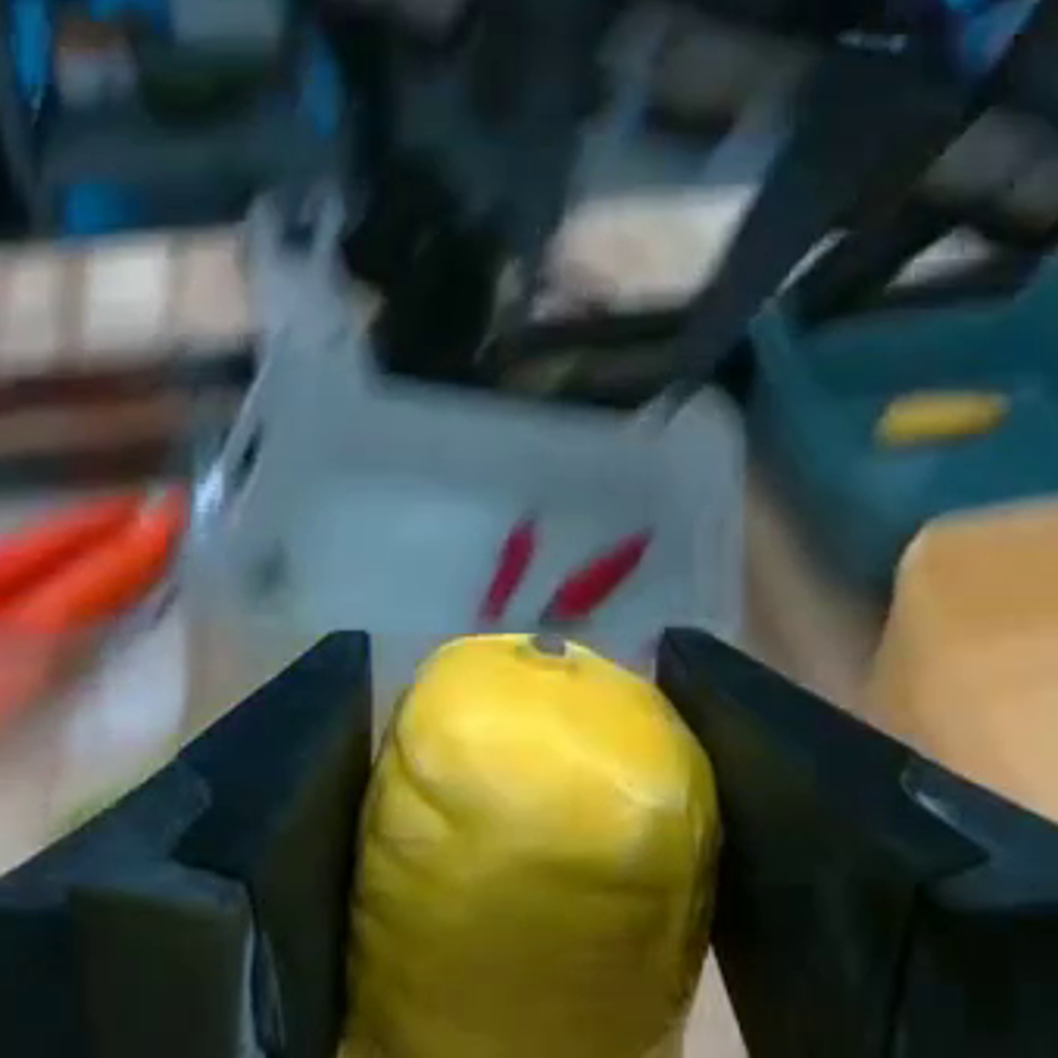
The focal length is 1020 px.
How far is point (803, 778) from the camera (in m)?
0.07
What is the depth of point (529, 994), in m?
0.08
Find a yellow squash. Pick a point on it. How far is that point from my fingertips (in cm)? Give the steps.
Where the fingertips would meet: at (519, 684), depth ≈ 11.0 cm
Yellow squash: at (535, 828), depth ≈ 7.6 cm
Forward = object depth - fingertip depth = 7.6 - 11.0 = -3.4 cm
Right of the fingertips ≈ -0.2 cm
Down from the fingertips ≈ 0.5 cm
Total distance = √(forward² + right² + down²) = √((-3.4)² + (-0.2)² + 0.5²) = 3.4 cm
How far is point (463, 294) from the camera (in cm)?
43.6
